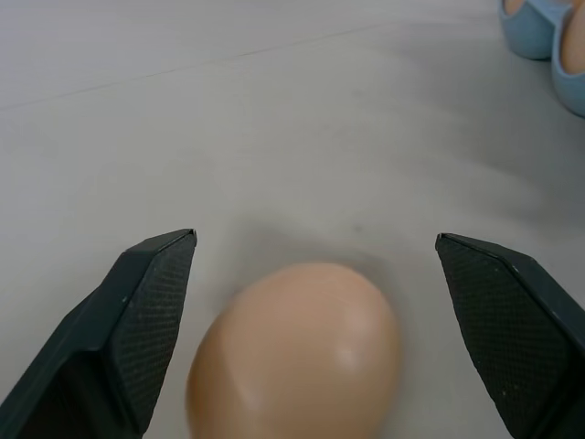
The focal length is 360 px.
the loose egg at (294, 355) camera distance - 7.4 cm
the surface at (106, 277) depth value - 6.7 cm
the surface at (545, 397) depth value - 6.0 cm
